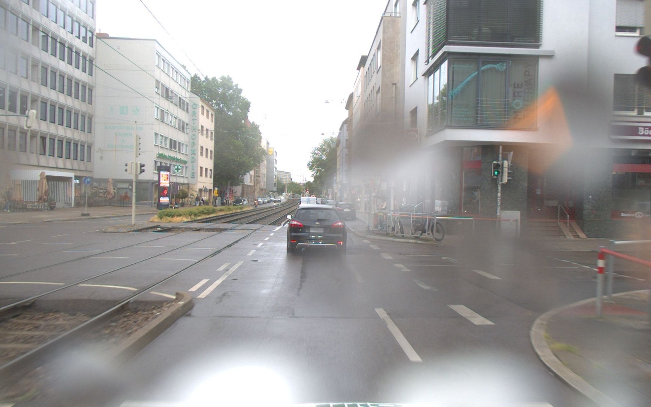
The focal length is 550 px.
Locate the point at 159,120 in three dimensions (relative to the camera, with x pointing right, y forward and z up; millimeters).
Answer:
(-22044, 70472, 9800)

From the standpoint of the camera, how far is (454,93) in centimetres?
2239

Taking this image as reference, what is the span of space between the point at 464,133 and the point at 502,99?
2.10 metres

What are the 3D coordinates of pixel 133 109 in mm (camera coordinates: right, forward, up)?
(-24417, 67875, 10673)

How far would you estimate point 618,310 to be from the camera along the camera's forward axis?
26.4 feet

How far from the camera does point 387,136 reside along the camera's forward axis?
40.3 m

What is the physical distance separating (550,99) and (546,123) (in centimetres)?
95

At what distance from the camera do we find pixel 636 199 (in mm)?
23711

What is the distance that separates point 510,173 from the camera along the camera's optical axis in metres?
23.3

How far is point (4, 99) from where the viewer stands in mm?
48224

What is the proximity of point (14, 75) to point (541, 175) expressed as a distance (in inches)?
1814

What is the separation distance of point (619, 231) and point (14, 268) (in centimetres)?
2223

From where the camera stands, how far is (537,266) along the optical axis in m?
14.4

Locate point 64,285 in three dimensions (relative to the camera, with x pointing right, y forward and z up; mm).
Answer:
(-4793, 9851, -1464)

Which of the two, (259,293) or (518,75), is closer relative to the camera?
(259,293)

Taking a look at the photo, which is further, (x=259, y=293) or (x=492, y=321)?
(x=259, y=293)

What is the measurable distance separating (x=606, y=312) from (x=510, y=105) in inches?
628

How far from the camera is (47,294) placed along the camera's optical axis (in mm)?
8964

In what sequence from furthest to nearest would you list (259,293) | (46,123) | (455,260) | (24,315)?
(46,123) > (455,260) > (259,293) > (24,315)

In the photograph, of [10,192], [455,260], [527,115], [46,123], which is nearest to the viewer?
[455,260]

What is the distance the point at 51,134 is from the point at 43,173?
11.7m

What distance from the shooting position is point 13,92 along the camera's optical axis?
4933 centimetres

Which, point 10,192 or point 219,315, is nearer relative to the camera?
point 219,315
